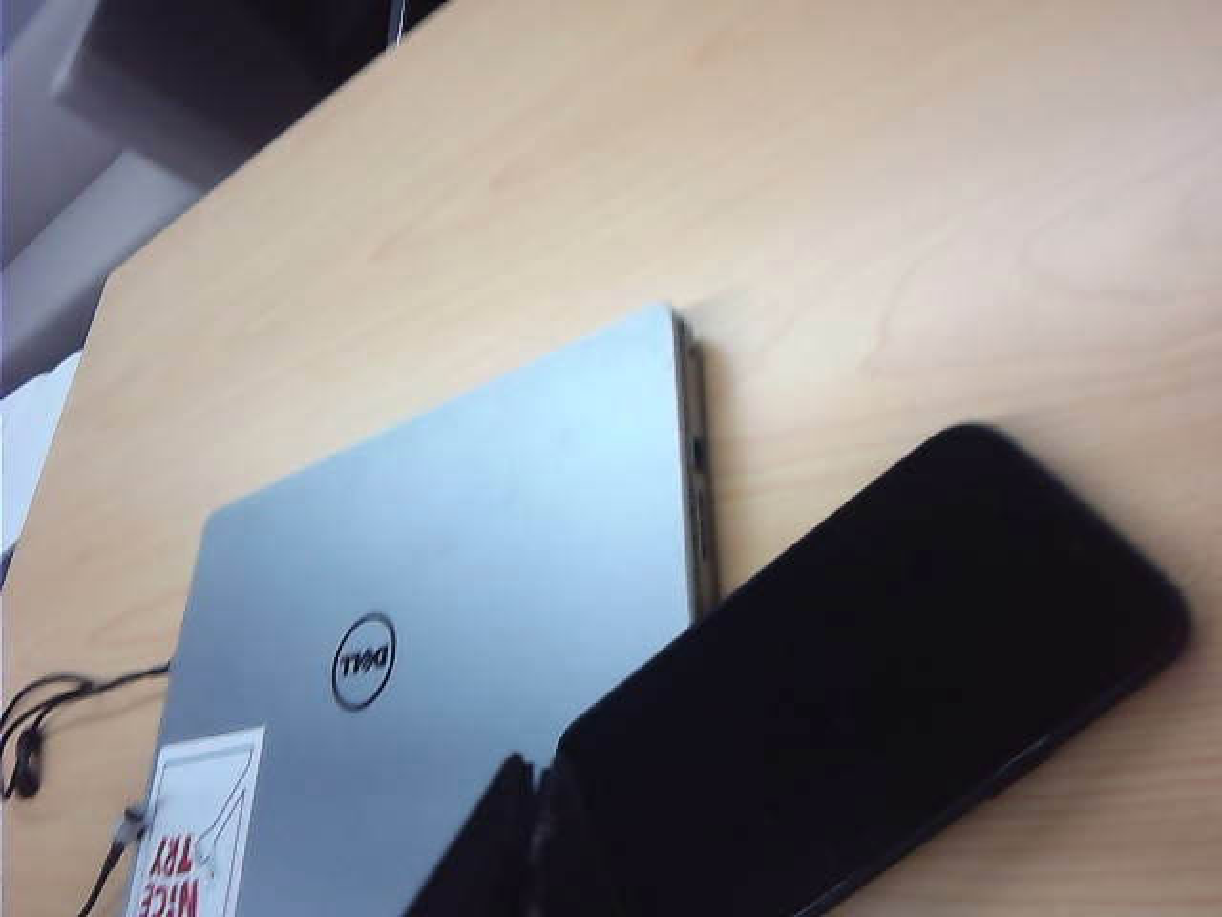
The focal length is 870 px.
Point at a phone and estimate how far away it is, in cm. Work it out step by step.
Position in the image: (965, 616)
Edge pixels: (762, 572), (951, 819)
Apparent size = sqrt((951 - 762)^2 + (819 - 572)^2) = 311 px
True size: about 7.8 cm
Depth = focal length * true size / apparent size = 870 * 7.8 / 311 = 21.8 cm
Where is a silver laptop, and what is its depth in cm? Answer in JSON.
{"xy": [409, 610], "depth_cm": 35.4}
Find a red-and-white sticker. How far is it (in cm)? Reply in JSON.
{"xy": [193, 849], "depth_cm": 38.3}
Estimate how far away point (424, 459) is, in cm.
38.7
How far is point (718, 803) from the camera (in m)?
0.230
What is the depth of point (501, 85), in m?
0.526
